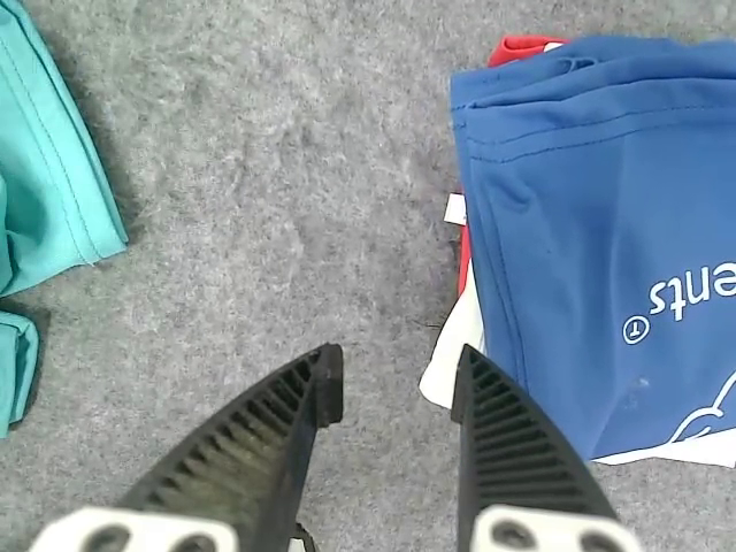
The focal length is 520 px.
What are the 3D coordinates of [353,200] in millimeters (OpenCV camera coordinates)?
(-13, -38, 260)

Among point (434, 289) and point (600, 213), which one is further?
point (434, 289)

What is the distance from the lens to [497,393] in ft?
0.38

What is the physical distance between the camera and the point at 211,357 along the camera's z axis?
0.860ft

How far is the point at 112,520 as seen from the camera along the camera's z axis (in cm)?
7.2

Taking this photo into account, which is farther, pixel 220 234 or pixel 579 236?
pixel 220 234

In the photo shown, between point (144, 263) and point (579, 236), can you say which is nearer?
point (579, 236)

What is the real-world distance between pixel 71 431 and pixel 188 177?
140mm

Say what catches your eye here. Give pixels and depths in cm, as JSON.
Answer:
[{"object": "red shirt", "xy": [518, 48], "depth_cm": 22.5}, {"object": "blue shirt", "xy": [587, 230], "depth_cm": 18.8}, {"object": "white shirt", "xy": [443, 374], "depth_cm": 22.9}]

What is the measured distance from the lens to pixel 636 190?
0.19 meters

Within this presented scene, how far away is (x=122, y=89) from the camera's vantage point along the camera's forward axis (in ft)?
0.80

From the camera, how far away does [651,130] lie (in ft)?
0.60

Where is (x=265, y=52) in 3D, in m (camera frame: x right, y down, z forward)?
(-0.054, -0.107, 0.247)

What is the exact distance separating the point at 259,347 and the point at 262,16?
0.16 m

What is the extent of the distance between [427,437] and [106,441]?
16.4cm

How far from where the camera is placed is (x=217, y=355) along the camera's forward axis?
0.26 meters

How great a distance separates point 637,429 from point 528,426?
5.69 inches

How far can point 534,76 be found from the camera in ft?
0.60
